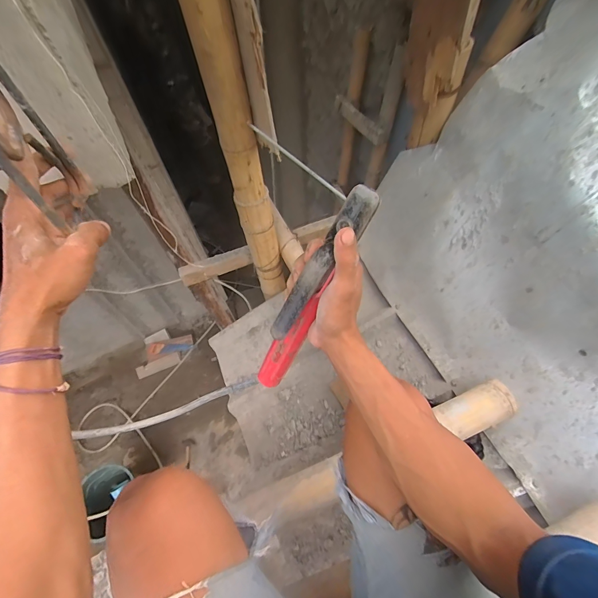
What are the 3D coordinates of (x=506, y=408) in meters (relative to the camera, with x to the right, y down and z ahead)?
(0.453, 0.238, 0.717)

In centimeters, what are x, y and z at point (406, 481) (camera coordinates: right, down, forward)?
(10.7, 18.1, 32.7)

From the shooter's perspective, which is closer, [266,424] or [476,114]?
[476,114]

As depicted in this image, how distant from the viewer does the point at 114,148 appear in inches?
13.57

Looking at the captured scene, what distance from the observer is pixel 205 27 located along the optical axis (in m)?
0.523

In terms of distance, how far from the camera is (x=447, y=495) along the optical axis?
1.024 ft

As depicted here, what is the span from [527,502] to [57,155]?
1.051 meters

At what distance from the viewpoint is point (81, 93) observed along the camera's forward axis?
11.79 inches

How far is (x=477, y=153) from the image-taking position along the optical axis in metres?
0.782

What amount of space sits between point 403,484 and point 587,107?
0.756m

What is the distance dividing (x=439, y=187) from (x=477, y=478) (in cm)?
74.3

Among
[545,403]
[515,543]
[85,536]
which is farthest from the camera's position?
[545,403]

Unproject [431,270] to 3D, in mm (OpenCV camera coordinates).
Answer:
(357, -78, 889)

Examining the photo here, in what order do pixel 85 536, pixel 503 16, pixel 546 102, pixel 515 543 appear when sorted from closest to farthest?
pixel 85 536, pixel 515 543, pixel 546 102, pixel 503 16

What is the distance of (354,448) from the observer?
0.412 meters

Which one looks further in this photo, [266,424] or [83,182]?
[266,424]

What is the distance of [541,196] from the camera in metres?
0.701

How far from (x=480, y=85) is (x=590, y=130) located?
288 millimetres

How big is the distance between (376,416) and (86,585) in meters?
0.271

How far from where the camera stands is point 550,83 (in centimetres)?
66.1

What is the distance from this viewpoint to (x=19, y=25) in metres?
0.250

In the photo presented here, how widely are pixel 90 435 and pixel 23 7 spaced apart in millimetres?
472

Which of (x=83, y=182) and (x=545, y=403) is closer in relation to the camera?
(x=83, y=182)
